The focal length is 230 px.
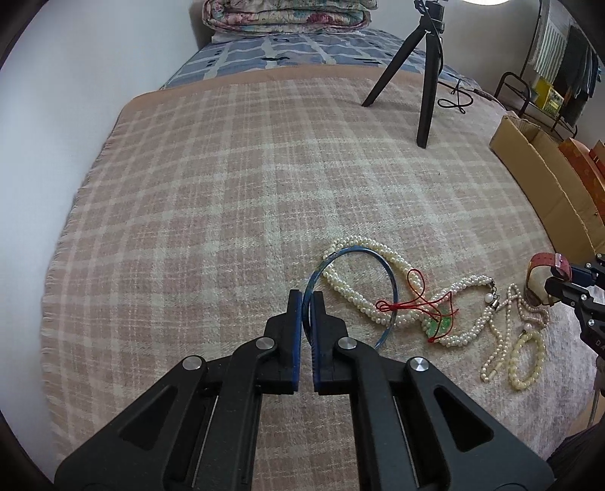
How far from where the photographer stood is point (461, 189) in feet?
0.698

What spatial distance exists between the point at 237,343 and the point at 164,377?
88 mm

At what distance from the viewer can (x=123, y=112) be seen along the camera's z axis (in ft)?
1.005

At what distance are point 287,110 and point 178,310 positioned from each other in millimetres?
272

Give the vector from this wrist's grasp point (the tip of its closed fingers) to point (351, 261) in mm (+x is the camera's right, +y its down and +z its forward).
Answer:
(36, -17, 40)

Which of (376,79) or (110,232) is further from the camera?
(376,79)

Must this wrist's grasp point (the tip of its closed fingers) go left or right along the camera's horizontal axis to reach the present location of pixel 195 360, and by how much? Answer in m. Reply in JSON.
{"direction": "left", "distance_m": 0.036}

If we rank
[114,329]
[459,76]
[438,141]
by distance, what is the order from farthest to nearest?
[459,76] > [438,141] > [114,329]

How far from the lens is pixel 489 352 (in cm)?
12.7

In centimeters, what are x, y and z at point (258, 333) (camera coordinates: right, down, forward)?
(-3.0, 6.3, 14.4)

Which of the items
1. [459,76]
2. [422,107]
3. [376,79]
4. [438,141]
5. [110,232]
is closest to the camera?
[110,232]

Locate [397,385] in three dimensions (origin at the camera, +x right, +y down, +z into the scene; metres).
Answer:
(0.031, 0.048, 0.061)

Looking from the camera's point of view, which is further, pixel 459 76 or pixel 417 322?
pixel 459 76

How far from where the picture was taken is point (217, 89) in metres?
0.329

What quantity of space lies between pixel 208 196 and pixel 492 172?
1.160 ft

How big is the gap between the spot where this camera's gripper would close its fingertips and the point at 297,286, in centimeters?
3.0

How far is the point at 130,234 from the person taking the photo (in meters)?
0.178

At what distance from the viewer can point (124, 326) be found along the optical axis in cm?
13.7

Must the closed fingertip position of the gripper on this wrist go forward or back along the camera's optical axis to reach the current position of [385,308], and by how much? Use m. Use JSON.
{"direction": "forward", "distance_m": 0.019}

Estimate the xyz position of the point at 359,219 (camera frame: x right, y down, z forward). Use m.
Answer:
(0.046, -0.016, 0.190)

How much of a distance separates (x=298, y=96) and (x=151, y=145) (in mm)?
224

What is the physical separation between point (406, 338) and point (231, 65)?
66.8cm

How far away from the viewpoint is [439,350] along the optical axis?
5.30 inches

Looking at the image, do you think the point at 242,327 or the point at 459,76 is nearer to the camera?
the point at 242,327

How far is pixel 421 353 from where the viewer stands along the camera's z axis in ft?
0.442

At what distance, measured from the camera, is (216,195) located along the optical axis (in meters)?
0.202

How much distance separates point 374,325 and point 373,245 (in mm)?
60
